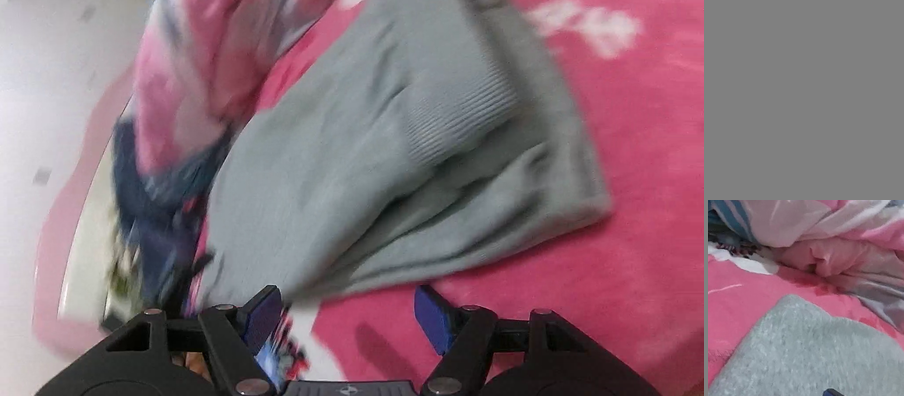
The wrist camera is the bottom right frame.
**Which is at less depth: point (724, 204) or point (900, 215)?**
Point (724, 204).

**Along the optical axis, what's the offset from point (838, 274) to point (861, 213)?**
Around -88mm.

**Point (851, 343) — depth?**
Around 243mm.

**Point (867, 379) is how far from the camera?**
Around 214mm.

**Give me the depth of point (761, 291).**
Around 328mm.

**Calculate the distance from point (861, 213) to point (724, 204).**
Around 225mm.

